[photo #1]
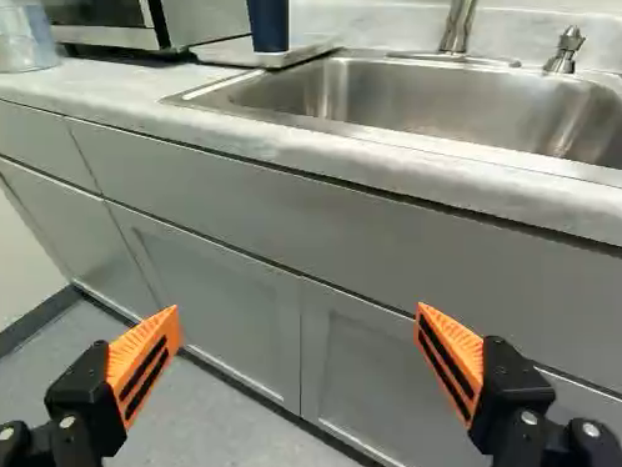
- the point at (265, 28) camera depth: 0.562m.
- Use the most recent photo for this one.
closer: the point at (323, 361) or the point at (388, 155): The point at (388, 155).
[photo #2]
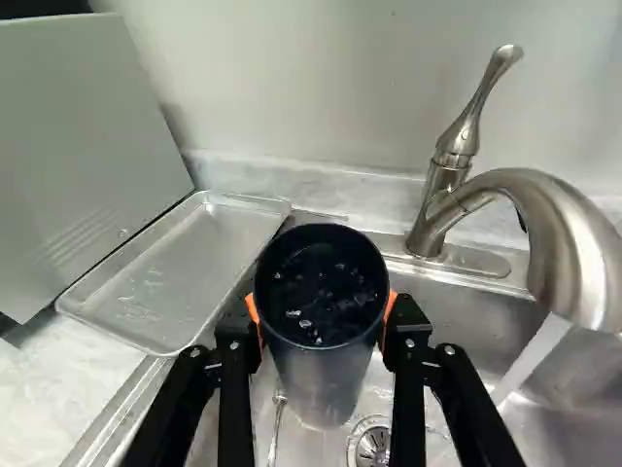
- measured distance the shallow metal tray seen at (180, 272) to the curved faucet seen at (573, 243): 0.449m.
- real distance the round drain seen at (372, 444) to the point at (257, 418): 0.196m.
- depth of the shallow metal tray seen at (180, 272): 0.379m.
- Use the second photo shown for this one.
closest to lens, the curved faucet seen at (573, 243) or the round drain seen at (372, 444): The curved faucet.
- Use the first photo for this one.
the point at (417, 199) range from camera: 0.293m.
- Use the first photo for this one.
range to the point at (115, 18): 0.567m.
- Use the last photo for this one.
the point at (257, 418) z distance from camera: 0.392m.
